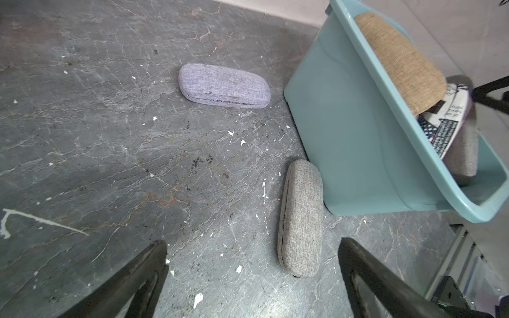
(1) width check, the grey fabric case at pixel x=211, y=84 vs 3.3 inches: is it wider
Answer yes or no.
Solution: no
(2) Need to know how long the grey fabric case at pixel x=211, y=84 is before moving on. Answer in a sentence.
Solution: The estimated length of the grey fabric case at pixel x=211, y=84 is 6 inches.
